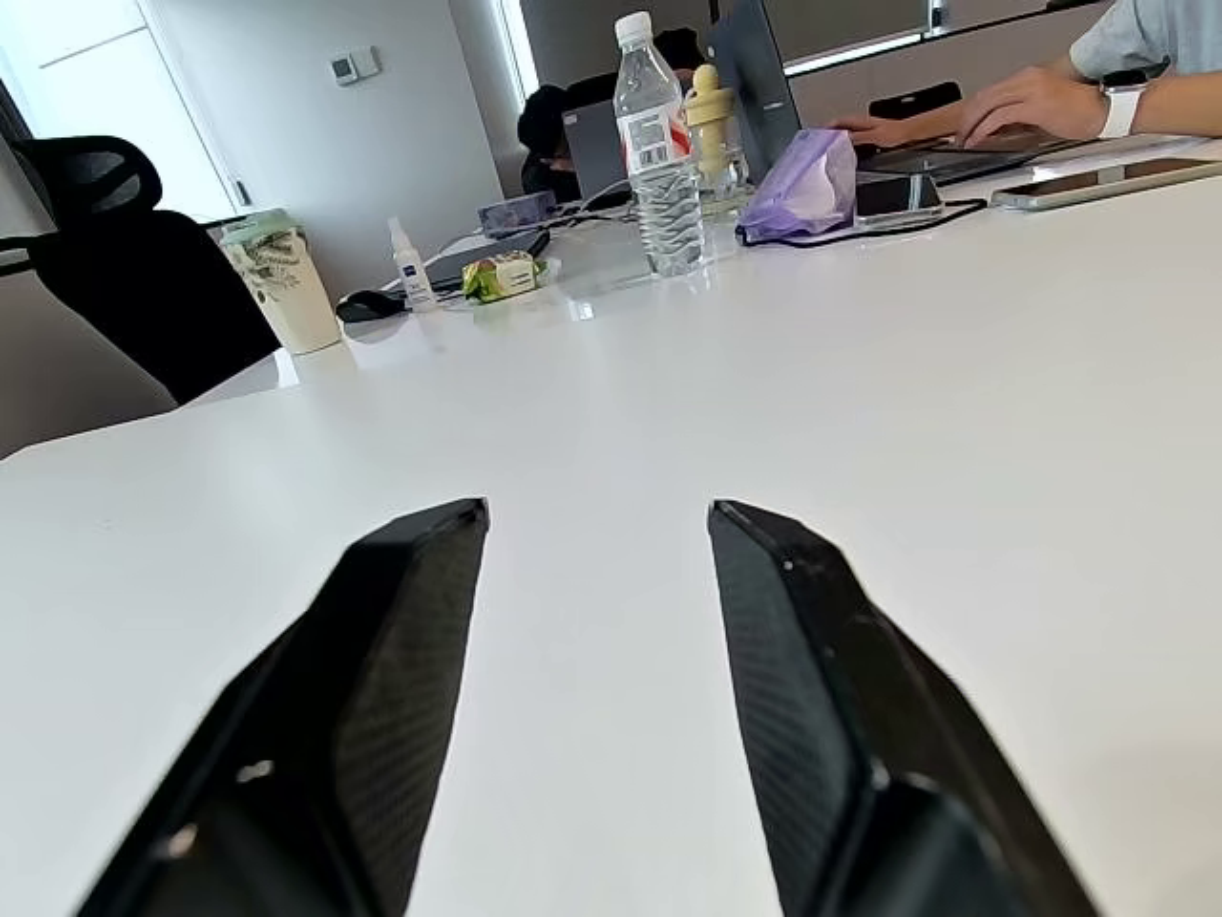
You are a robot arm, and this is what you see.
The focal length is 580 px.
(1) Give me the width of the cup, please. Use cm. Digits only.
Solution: 7.6
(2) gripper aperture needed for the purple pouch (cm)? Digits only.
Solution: 10.6
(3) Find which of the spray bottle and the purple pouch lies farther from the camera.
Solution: spray bottle
